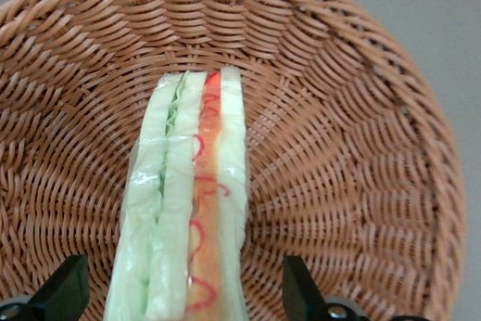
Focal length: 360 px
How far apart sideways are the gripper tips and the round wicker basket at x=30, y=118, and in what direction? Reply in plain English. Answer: From here, 9.9 centimeters to the left.
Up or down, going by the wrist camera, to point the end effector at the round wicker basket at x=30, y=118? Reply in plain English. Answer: Up in the wrist-cam view.
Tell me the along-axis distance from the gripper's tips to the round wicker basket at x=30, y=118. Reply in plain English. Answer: 6.4 centimeters in the pointing direction.
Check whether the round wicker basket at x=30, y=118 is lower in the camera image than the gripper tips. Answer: No.
